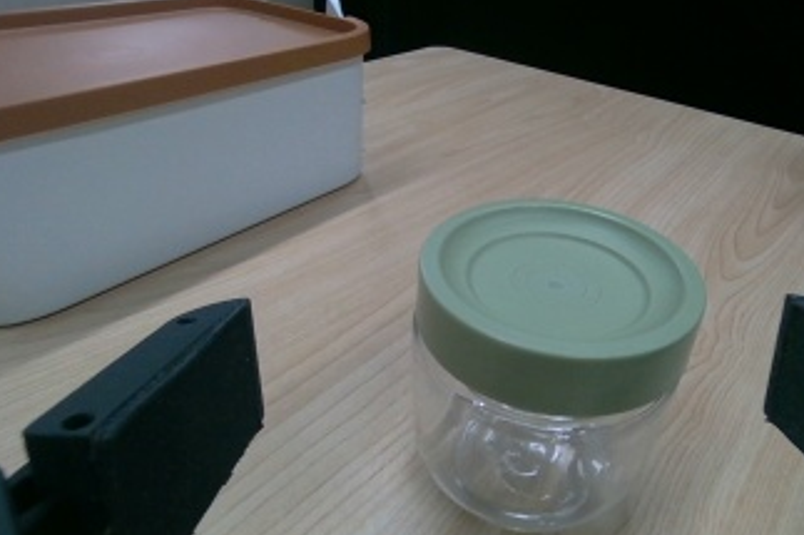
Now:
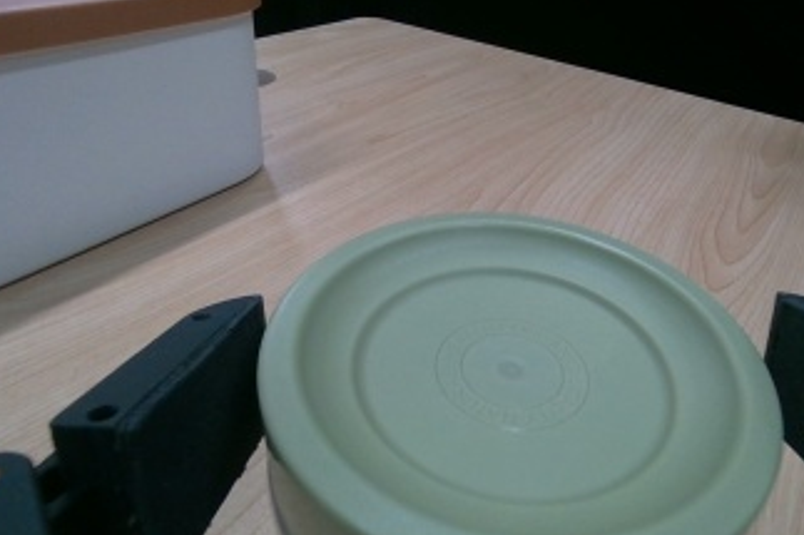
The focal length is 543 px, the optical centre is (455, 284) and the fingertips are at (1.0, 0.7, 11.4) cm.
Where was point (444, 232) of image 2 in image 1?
[516, 210]
